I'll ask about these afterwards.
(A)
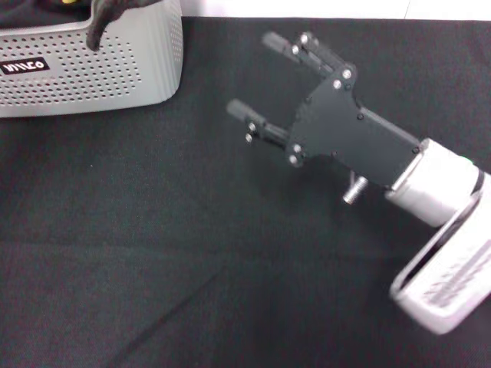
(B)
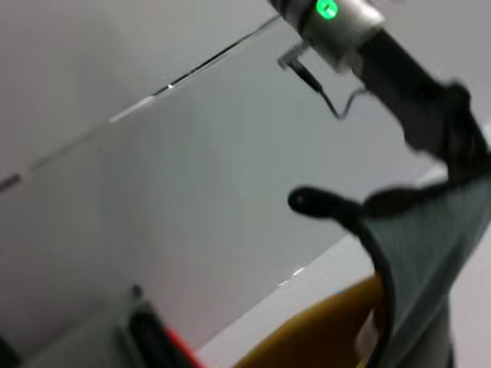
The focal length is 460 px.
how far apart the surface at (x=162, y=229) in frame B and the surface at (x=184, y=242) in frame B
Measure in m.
0.042m

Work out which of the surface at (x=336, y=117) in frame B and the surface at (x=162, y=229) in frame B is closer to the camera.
The surface at (x=162, y=229) in frame B

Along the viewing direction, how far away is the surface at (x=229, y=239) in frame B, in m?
0.736m

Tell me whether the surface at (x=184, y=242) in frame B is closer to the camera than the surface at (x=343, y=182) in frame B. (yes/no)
Yes

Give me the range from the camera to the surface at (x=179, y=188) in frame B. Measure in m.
0.673m

